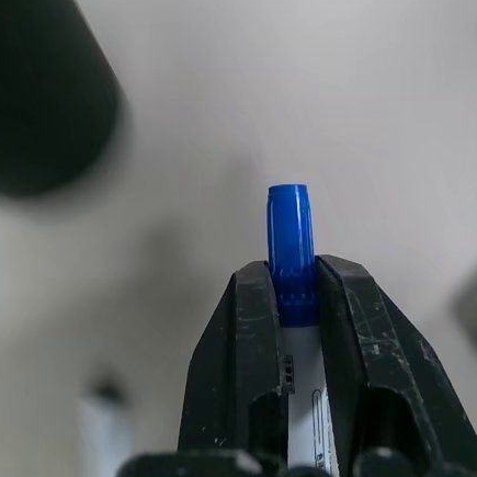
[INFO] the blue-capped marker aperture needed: 1 centimeter
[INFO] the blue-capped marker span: 3 centimeters
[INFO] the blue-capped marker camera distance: 10 centimeters
